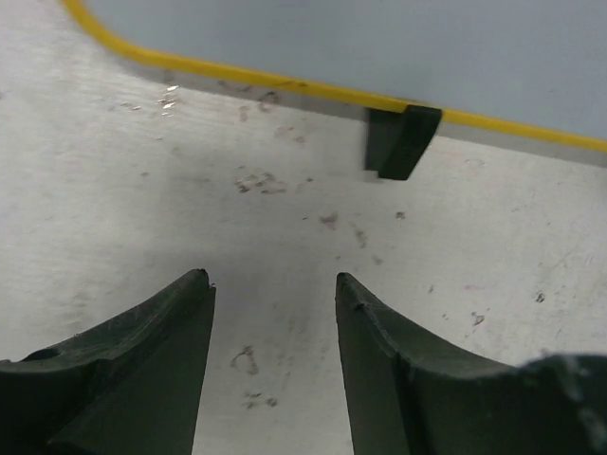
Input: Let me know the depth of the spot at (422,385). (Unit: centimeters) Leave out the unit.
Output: 5.3
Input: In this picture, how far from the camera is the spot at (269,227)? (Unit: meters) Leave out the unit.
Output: 0.173
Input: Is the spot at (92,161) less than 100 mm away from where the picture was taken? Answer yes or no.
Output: No
